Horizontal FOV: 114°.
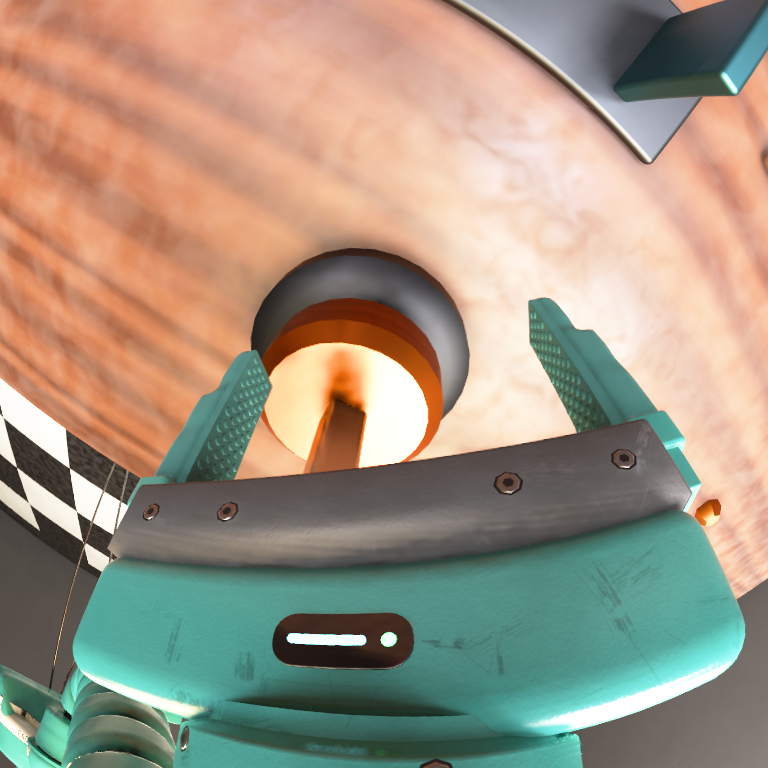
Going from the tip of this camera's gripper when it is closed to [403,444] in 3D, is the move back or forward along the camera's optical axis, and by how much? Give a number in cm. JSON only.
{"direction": "forward", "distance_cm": 4.8}

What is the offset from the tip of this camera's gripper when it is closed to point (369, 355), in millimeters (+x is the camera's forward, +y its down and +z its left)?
(18, 3, 10)

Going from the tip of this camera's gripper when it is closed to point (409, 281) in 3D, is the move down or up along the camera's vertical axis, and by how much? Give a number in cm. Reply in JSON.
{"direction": "up", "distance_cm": 3.8}

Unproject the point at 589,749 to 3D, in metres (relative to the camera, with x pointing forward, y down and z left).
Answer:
(2.602, 4.348, -2.445)

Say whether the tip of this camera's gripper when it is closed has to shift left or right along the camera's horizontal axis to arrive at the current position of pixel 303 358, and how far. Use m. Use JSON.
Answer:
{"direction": "left", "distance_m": 0.040}

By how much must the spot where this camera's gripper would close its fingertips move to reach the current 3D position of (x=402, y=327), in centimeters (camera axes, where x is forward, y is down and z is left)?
(3.0, -1.1, -0.6)

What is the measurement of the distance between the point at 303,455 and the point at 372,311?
90 mm

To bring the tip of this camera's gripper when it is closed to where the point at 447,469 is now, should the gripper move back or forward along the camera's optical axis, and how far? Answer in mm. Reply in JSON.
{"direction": "back", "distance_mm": 88}

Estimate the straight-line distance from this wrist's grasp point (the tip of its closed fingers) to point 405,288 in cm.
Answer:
5.7

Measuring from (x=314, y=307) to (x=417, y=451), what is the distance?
3.69 inches

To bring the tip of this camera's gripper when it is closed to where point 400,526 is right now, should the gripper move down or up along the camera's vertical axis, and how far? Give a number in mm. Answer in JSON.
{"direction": "down", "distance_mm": 37}

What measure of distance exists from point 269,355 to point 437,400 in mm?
85

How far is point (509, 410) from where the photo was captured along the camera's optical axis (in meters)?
0.26

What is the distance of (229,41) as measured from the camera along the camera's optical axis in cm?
13.7

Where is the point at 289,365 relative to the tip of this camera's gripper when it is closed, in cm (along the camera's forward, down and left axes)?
(2.5, 0.7, 4.7)

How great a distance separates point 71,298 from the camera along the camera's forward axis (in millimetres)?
233

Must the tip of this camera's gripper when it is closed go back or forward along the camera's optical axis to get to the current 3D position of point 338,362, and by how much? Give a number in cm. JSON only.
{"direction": "forward", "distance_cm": 2.2}

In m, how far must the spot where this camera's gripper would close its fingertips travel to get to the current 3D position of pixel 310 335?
0.04

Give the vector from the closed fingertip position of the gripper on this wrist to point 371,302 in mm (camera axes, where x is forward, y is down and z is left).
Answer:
(37, -25, 9)

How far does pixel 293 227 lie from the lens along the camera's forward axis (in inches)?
7.93
